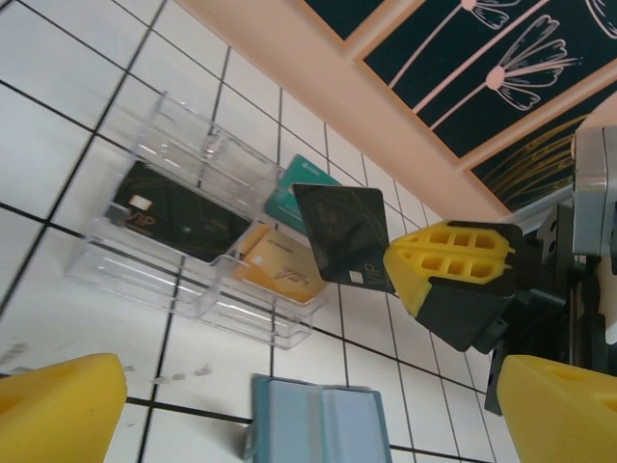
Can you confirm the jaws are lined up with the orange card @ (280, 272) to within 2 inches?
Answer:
No
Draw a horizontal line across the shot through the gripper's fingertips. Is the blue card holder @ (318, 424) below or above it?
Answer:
Below
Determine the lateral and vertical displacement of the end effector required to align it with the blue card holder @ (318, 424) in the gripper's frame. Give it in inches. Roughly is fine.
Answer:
Right: 0 inches and down: 9 inches
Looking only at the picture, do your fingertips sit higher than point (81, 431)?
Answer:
Yes
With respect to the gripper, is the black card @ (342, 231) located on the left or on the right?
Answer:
Right
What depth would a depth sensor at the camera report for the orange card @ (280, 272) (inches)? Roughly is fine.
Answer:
13 inches
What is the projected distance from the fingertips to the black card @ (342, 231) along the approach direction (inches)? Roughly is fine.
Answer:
5 inches
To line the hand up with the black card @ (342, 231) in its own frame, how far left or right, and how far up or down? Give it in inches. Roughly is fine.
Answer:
Right: 1 inch and down: 1 inch
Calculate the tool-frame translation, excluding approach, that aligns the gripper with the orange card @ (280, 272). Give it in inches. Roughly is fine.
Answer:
Left: 1 inch and down: 4 inches
